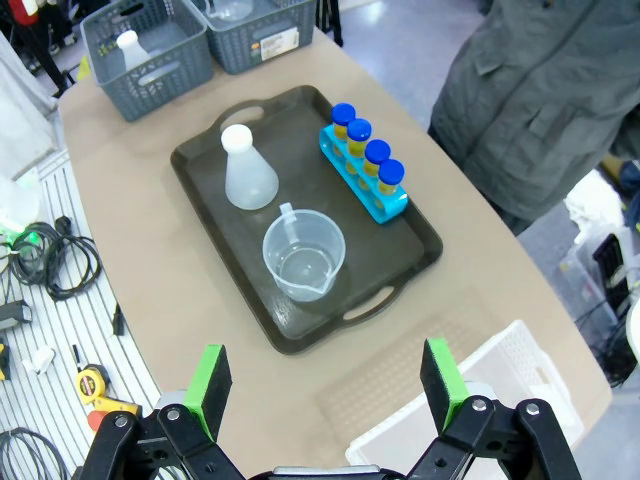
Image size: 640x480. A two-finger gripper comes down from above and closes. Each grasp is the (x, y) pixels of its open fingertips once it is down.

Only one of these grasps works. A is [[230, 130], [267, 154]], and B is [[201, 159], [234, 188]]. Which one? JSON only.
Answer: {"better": "A", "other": "misses"}

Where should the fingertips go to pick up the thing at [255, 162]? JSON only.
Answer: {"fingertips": [[213, 158], [267, 139]]}

